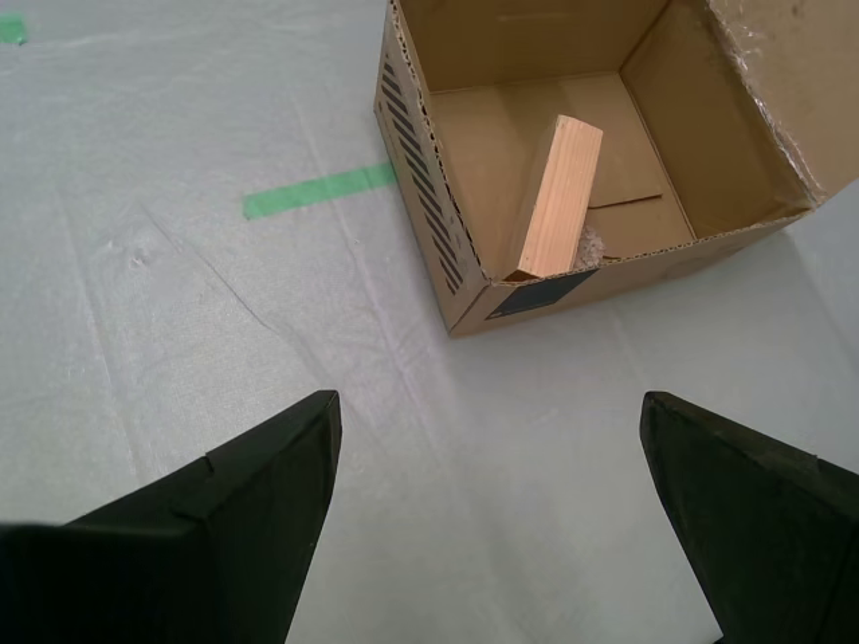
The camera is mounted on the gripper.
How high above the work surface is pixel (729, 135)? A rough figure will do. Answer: ~75 mm
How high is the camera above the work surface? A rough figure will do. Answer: ~350 mm
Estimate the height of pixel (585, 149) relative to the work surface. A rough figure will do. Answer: ~67 mm
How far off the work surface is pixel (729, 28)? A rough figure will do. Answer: ~110 mm
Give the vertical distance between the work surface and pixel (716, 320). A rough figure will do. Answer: ~0 mm
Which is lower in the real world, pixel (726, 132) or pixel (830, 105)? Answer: Pixel (726, 132)
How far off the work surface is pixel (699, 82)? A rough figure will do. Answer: ~73 mm
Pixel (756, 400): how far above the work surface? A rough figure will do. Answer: ~0 mm
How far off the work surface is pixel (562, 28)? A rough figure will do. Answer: ~63 mm
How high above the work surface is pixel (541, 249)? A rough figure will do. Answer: ~62 mm
